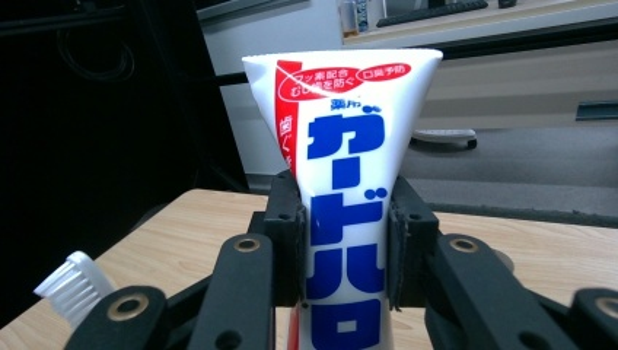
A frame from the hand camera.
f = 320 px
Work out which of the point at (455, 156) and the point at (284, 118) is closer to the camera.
The point at (284, 118)
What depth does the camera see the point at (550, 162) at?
Approx. 144.7 cm
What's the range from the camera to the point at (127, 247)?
Approx. 52.4 cm
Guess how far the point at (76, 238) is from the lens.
Approx. 117.7 cm
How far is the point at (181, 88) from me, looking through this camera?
Approx. 141.3 cm
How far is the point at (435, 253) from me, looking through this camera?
Approx. 7.2 cm
